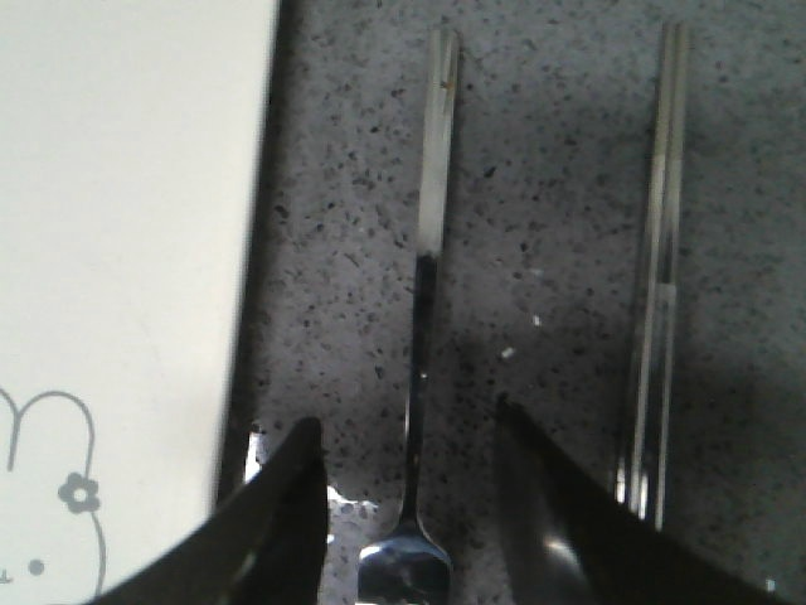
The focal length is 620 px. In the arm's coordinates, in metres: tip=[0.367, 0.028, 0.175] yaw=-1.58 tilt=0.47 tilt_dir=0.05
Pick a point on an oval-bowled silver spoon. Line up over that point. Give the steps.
Oval-bowled silver spoon: pixel (404, 567)
Where the gripper would land: (420, 424)
Error right in the picture ≈ -0.006 m
Error up in the picture ≈ -0.038 m
Picture right, in the arm's axes = (cos(yaw), sin(yaw)) = (cos(-1.58), sin(-1.58)) = (-0.009, -1.000)
Picture up, in the arm's axes = (-sin(yaw), cos(yaw)) = (1.000, -0.009)
Move = error right * picture right + error up * picture up = -0.006 * (-0.009, -1.000) + (-0.038) * (1.000, -0.009) = (-0.038, 0.006) m
Target = tip + move = (0.367, 0.028) + (-0.038, 0.006) = (0.329, 0.034) m
Distance to move = sqrt((-0.038)^2 + 0.006^2) = 0.038 m
Already lined up (within 0.02 m)? 0.038 >= 0.02, so no
